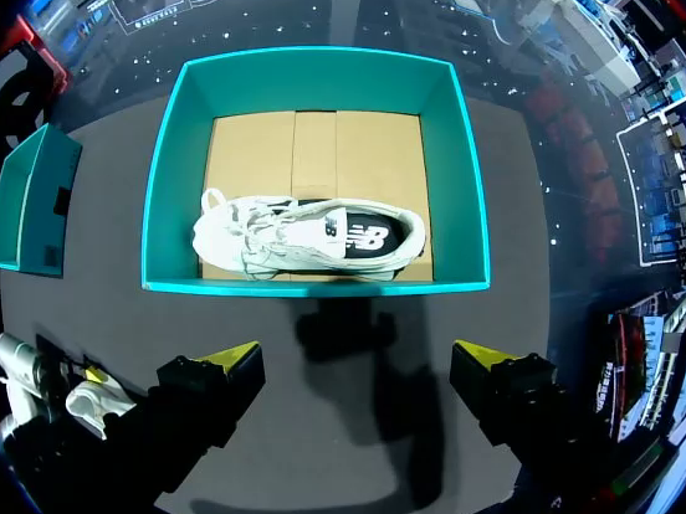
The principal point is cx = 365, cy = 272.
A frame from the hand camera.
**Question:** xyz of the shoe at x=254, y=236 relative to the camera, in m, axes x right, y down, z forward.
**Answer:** (-0.110, -0.017, 0.266)

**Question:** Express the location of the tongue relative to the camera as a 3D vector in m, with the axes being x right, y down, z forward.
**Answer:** (-0.036, -0.021, 0.270)

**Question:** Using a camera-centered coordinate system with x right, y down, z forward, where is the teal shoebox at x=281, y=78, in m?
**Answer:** (-0.106, -0.245, 0.302)

